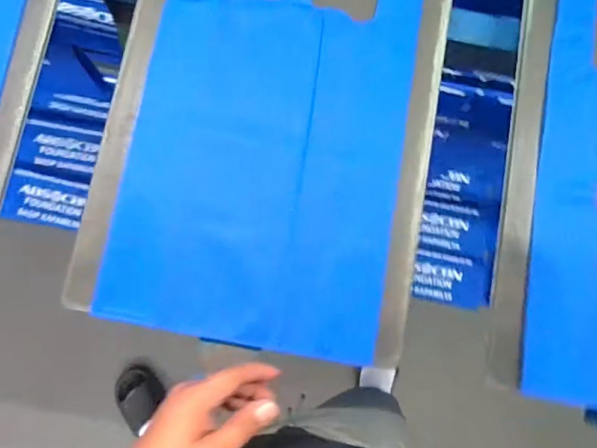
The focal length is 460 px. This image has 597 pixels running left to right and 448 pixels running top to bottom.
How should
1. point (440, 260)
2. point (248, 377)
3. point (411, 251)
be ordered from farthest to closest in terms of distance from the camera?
point (440, 260)
point (411, 251)
point (248, 377)

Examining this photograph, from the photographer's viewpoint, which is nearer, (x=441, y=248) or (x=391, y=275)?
(x=391, y=275)

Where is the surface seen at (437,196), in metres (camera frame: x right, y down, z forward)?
(0.416, -0.083, 1.415)

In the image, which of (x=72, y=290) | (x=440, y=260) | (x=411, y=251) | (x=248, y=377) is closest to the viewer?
(x=248, y=377)

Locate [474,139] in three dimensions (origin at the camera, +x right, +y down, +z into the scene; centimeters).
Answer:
(49.8, -24.3, 134.0)

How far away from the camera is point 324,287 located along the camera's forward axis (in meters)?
0.561

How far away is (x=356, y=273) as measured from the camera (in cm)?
56.5

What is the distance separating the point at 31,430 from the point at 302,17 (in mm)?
1422

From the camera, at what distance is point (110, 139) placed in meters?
0.546

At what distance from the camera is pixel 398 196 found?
57.6 centimetres

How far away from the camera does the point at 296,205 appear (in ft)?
1.838

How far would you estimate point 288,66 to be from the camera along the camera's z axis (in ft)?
1.893

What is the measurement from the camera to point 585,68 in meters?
0.635

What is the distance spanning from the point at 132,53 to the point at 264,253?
0.981 ft

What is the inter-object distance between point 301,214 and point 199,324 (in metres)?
0.177

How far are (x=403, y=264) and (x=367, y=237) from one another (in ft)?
0.188

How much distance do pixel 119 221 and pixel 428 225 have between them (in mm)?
1077

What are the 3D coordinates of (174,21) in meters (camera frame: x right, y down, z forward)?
(-0.157, -0.254, 0.561)

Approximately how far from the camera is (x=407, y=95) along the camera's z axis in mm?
593

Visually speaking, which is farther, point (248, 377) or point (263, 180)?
point (263, 180)

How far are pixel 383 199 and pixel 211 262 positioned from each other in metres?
0.222

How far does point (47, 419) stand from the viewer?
1381 mm

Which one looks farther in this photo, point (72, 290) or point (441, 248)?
point (441, 248)
